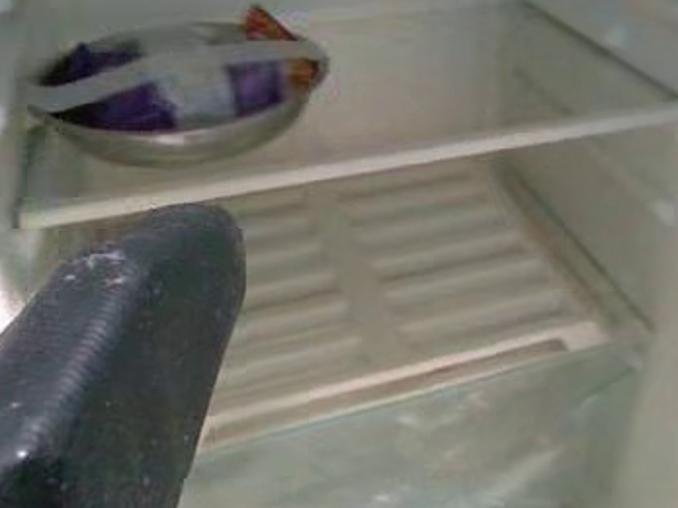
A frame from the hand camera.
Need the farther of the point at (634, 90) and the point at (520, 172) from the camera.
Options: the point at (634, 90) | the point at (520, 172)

the point at (520, 172)

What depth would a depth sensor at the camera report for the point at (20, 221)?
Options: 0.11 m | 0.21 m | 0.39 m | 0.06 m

0.39 m

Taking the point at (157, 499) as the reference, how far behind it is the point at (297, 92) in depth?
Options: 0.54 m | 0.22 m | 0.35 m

0.35 m

